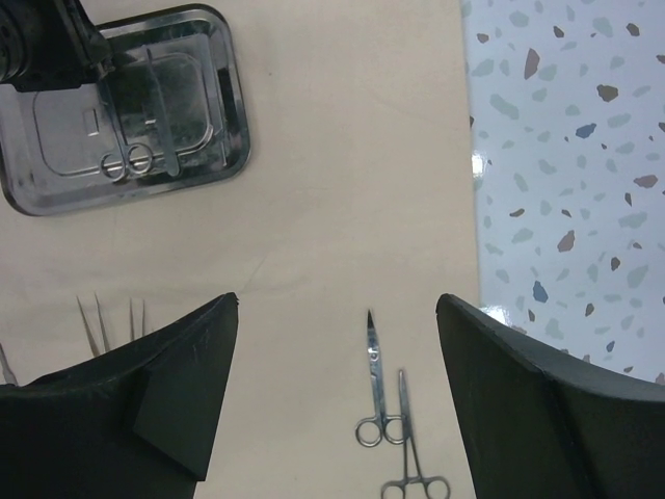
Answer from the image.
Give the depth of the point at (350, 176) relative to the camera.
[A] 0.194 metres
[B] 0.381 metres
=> [B]
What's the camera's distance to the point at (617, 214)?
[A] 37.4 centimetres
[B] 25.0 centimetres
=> [A]
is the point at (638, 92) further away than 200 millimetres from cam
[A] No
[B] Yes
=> [B]
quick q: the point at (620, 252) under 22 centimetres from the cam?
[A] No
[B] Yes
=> [A]
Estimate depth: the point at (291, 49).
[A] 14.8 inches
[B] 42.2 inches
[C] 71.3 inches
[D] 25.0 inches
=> [A]
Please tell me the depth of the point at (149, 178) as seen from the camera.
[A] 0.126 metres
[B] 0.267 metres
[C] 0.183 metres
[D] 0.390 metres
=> [D]
